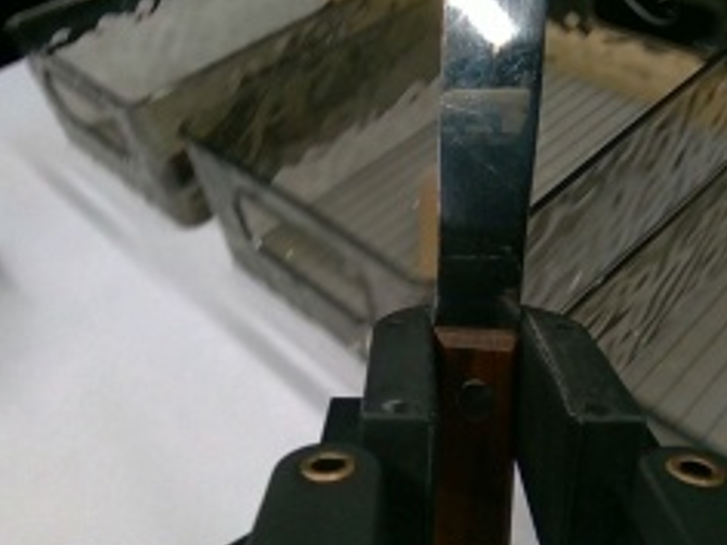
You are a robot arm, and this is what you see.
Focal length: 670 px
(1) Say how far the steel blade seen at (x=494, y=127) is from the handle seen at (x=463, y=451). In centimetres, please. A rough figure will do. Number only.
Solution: 4
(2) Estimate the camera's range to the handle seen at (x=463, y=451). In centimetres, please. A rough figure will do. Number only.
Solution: 9
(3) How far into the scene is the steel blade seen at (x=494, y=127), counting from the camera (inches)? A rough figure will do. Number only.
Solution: 3
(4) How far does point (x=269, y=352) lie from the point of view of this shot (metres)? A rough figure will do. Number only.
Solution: 0.30
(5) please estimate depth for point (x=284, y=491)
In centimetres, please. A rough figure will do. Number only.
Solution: 6
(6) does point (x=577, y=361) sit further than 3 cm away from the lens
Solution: Yes
